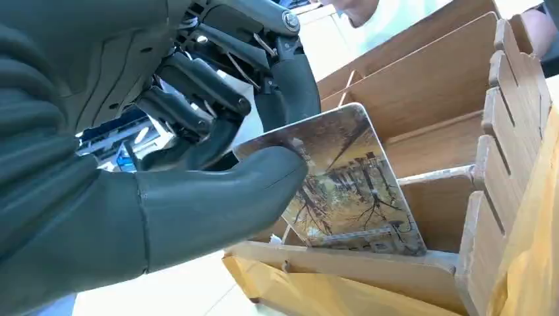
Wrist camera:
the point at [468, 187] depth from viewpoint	0.10 m
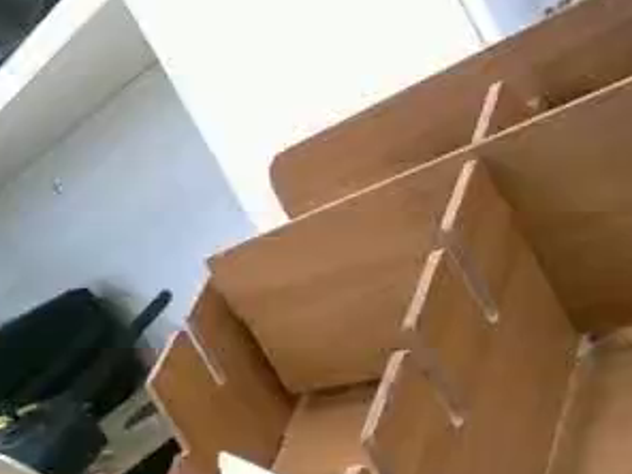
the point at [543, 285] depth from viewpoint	0.23 m
